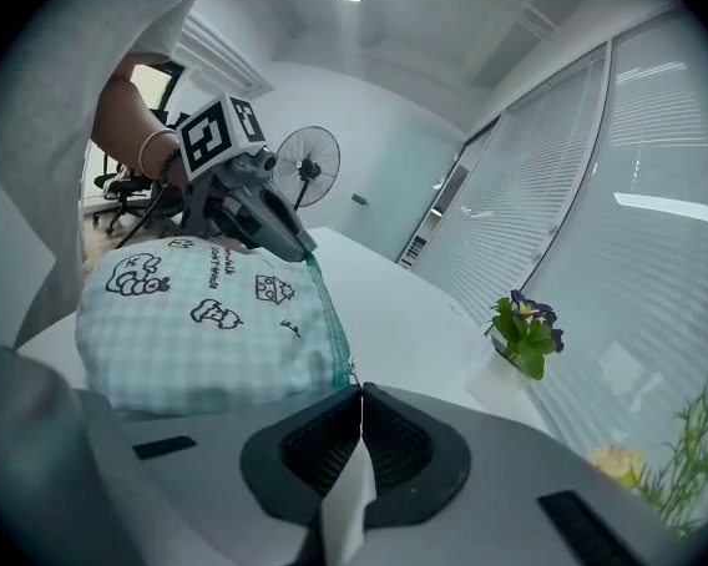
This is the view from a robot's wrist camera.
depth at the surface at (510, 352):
17.0 centimetres
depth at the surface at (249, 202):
17.0 centimetres
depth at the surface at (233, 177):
15.9 centimetres
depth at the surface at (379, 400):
8.4 centimetres
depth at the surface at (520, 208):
56.3 centimetres
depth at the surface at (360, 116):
189.6 centimetres
